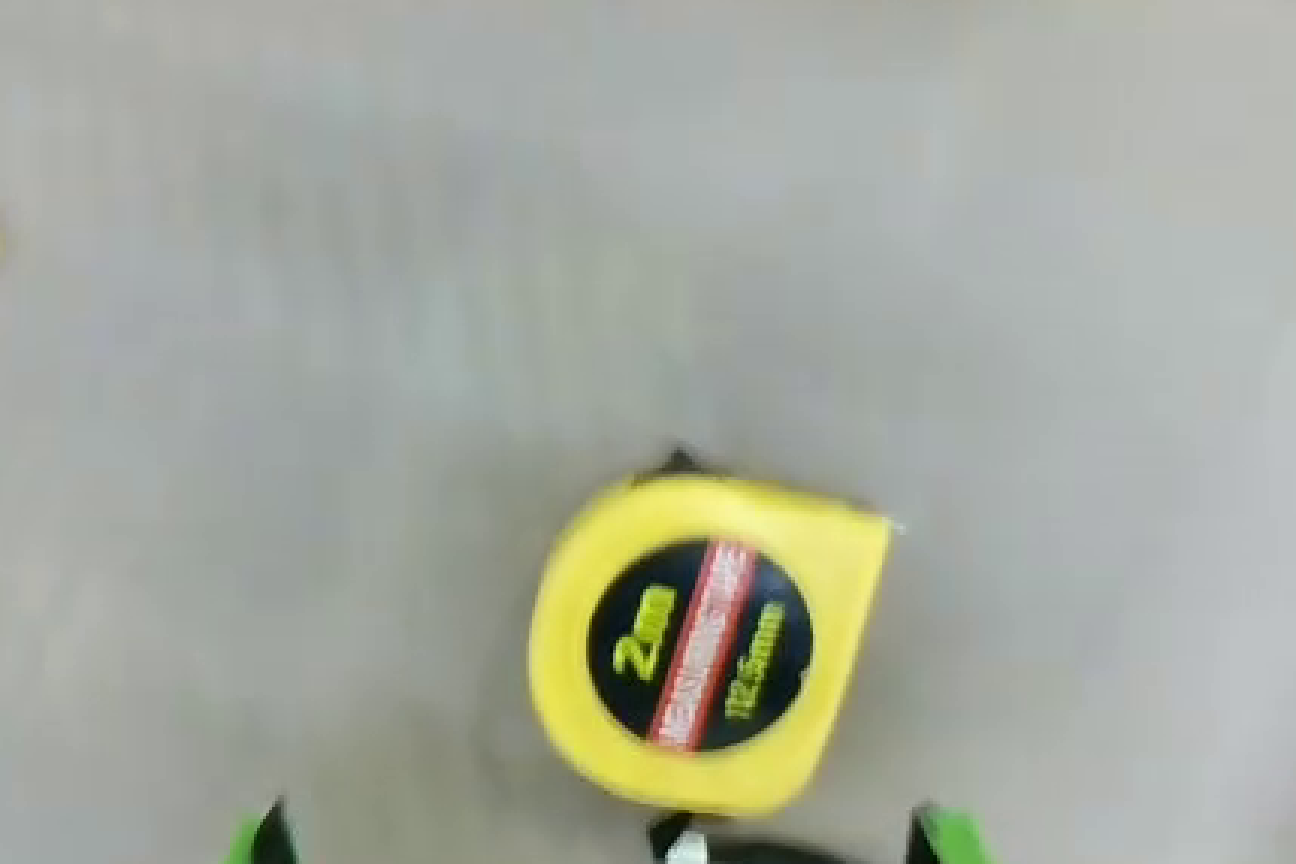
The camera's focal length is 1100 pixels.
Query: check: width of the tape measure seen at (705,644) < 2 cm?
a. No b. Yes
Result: a
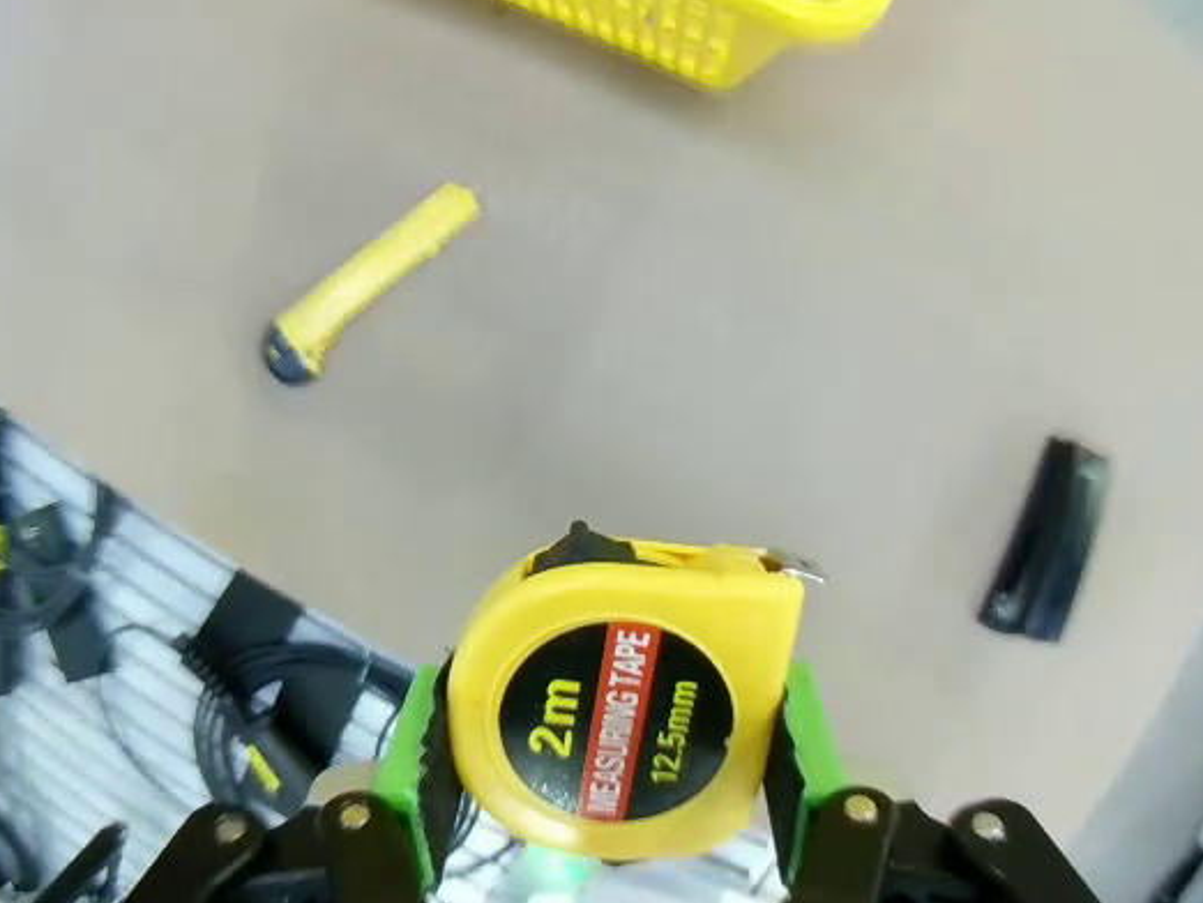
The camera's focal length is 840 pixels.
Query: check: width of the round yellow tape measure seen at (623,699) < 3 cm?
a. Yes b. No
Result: b
